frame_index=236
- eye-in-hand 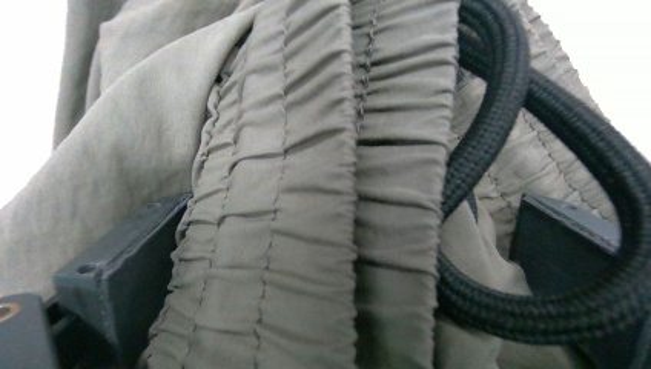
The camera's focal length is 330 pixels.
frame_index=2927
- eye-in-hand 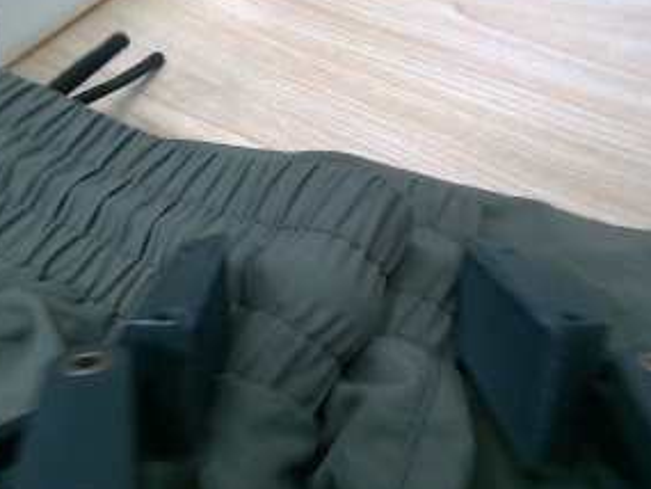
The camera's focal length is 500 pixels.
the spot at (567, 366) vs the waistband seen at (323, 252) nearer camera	The spot at (567, 366)
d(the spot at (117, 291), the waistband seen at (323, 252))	6cm
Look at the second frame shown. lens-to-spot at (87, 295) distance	13cm
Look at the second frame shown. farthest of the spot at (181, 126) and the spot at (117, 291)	The spot at (181, 126)
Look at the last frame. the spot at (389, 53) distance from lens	20cm
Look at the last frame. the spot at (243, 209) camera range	13cm
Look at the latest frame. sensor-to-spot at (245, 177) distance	14cm
